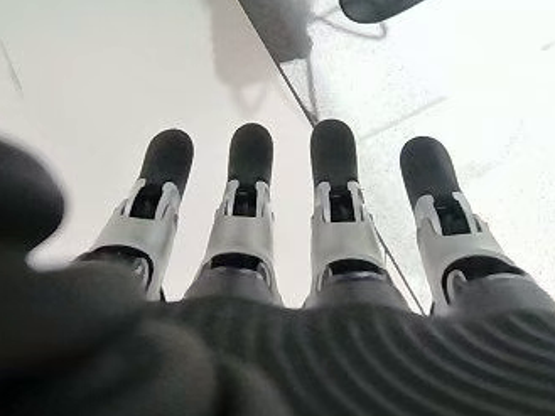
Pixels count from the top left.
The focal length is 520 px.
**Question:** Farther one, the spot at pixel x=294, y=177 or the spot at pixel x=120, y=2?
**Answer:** the spot at pixel x=294, y=177

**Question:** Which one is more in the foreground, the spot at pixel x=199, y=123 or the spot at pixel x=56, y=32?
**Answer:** the spot at pixel x=56, y=32

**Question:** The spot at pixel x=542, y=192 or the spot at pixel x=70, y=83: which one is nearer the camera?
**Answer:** the spot at pixel x=70, y=83

